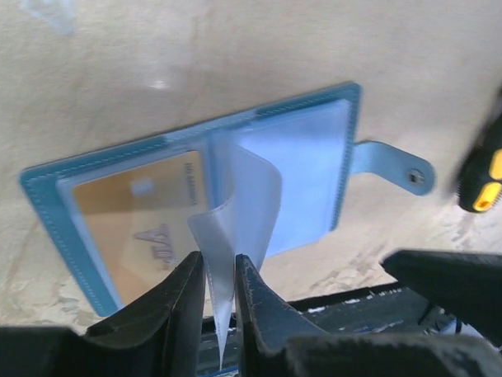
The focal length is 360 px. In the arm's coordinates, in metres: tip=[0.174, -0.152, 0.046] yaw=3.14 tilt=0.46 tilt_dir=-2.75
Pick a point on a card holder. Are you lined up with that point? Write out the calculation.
Card holder: pixel (115, 197)
Where the gripper would land: (192, 210)
Error right in the picture ≈ -0.033 m
Error up in the picture ≈ 0.018 m
Picture right, in the arm's axes = (cos(yaw), sin(yaw)) = (cos(3.14), sin(3.14)) = (-1.000, 0.002)
Picture up, in the arm's axes = (-sin(yaw), cos(yaw)) = (-0.002, -1.000)
Move = error right · picture right + error up · picture up = -0.033 · (-1.000, 0.002) + 0.018 · (-0.002, -1.000) = (0.033, -0.018) m
Goal = tip + move = (0.174, -0.152) + (0.033, -0.018) = (0.207, -0.170) m
Length of the move = √(0.033² + (-0.018)²) = 0.038 m
Lined up (within 0.02 m)? 0.038 ≥ 0.02, so no
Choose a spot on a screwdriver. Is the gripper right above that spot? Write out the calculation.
Screwdriver: pixel (486, 172)
Where the gripper would land: (192, 210)
Error right in the picture ≈ 0.216 m
Error up in the picture ≈ -0.029 m (measured parallel to the ground, though from here the point appears above the landing spot)
Picture right, in the arm's axes = (cos(yaw), sin(yaw)) = (cos(3.14), sin(3.14)) = (-1.000, 0.002)
Picture up, in the arm's axes = (-sin(yaw), cos(yaw)) = (-0.002, -1.000)
Move = error right · picture right + error up · picture up = 0.216 · (-1.000, 0.002) + (-0.029) · (-0.002, -1.000) = (-0.216, 0.029) m
Goal = tip + move = (0.174, -0.152) + (-0.216, 0.029) = (-0.042, -0.123) m
Length of the move = √((-0.216)² + 0.029²) = 0.218 m
Lined up (within 0.02 m)? 0.218 ≥ 0.02, so no
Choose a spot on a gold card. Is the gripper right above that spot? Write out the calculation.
Gold card: pixel (137, 204)
Where the gripper would land: (192, 210)
Error right in the picture ≈ -0.024 m
Error up in the picture ≈ 0.011 m
Picture right, in the arm's axes = (cos(yaw), sin(yaw)) = (cos(3.14), sin(3.14)) = (-1.000, 0.002)
Picture up, in the arm's axes = (-sin(yaw), cos(yaw)) = (-0.002, -1.000)
Move = error right · picture right + error up · picture up = -0.024 · (-1.000, 0.002) + 0.011 · (-0.002, -1.000) = (0.024, -0.011) m
Goal = tip + move = (0.174, -0.152) + (0.024, -0.011) = (0.198, -0.163) m
Length of the move = √(0.024² + (-0.011)²) = 0.026 m
Lined up (within 0.02 m)? 0.026 ≥ 0.02, so no
